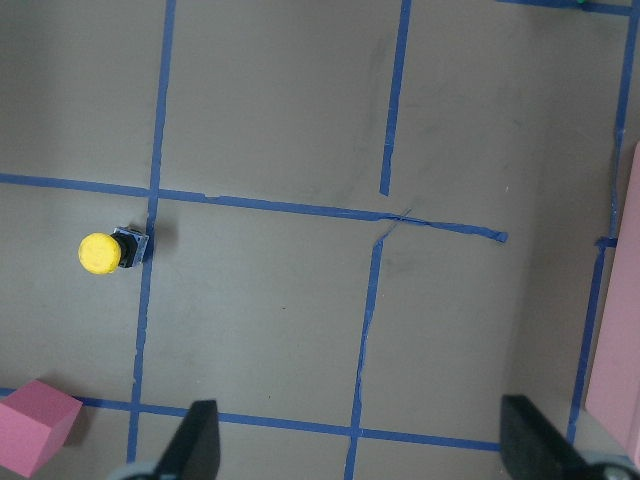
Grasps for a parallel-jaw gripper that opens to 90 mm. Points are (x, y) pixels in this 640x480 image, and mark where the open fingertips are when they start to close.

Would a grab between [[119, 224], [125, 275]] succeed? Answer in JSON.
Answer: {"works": true}

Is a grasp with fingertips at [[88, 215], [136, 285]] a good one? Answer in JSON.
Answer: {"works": true}

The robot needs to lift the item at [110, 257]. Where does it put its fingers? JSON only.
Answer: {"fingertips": [[105, 220], [119, 280]]}

